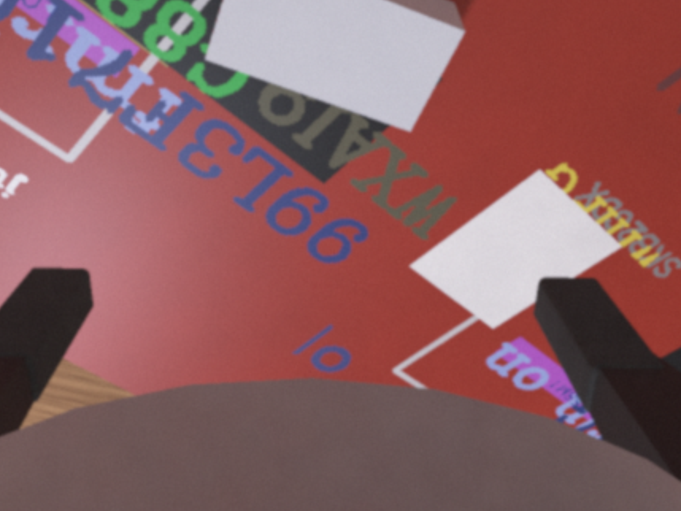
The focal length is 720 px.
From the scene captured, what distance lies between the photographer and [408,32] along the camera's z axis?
16.6 centimetres

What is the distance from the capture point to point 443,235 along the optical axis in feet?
0.754

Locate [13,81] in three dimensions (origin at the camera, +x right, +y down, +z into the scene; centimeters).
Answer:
(-8.9, -4.7, 19.1)

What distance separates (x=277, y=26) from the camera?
165 millimetres

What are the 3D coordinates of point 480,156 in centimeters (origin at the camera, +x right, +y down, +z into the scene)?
(4.1, -2.9, 21.0)

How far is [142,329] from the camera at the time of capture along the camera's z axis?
256mm

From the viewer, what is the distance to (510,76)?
0.636ft

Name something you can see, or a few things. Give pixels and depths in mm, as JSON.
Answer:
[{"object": "block", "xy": [332, 29], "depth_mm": 165}]

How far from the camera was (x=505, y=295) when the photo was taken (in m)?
0.248

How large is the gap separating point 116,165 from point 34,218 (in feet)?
0.117

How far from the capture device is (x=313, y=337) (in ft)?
0.852

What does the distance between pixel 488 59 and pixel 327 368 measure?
0.133m

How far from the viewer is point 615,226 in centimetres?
22.9
